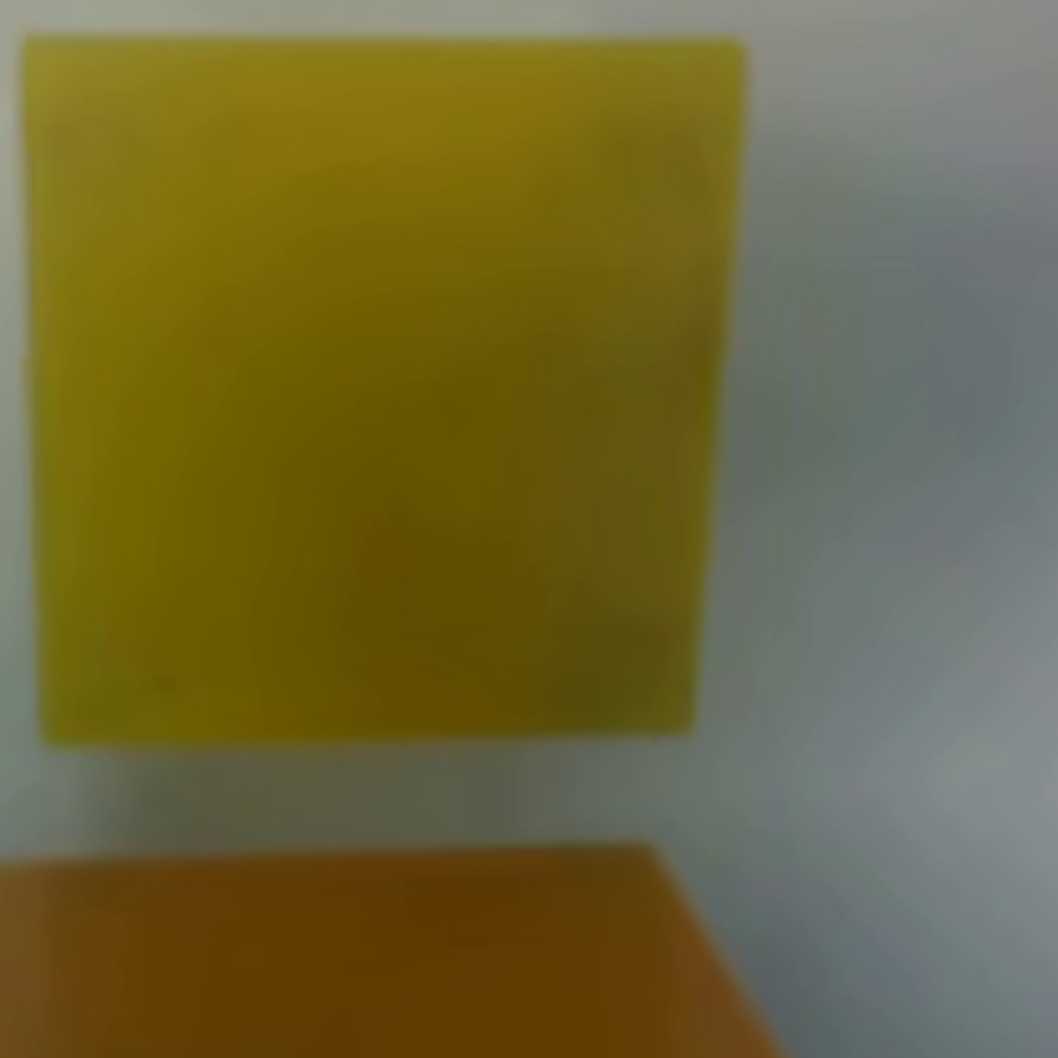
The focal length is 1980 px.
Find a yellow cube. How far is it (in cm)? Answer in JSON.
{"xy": [382, 301], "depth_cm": 12.0}
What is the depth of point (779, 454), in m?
0.164
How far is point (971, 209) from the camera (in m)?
0.160
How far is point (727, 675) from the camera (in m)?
0.169
